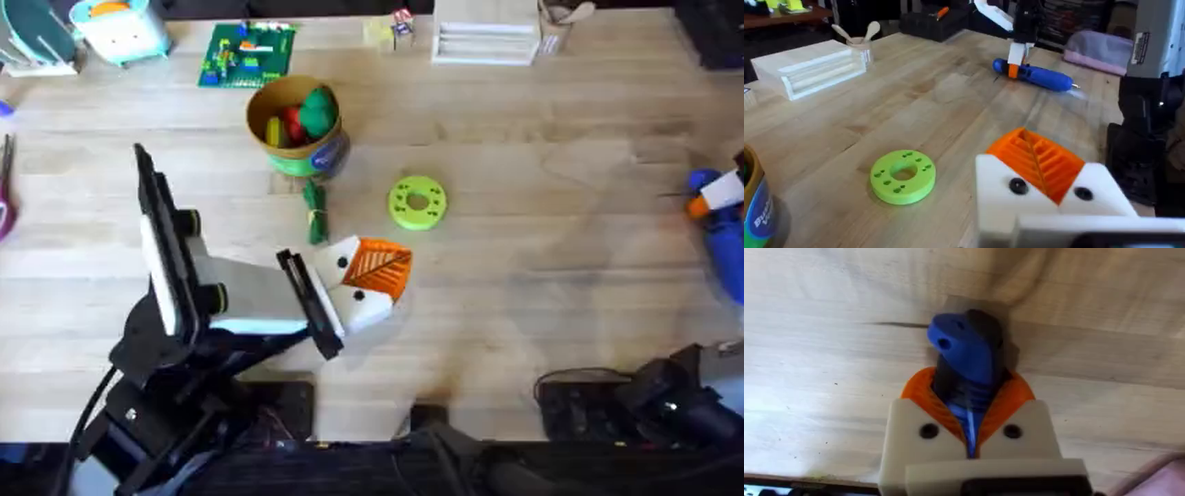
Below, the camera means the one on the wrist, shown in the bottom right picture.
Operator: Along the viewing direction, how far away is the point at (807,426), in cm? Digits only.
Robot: 25.8
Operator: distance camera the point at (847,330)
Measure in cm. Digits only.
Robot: 17.4
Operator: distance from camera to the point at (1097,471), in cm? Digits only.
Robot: 31.7
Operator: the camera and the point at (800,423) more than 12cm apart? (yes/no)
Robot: Yes
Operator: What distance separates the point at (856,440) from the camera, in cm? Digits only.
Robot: 28.3
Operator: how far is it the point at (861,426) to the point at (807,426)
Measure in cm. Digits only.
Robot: 5.6
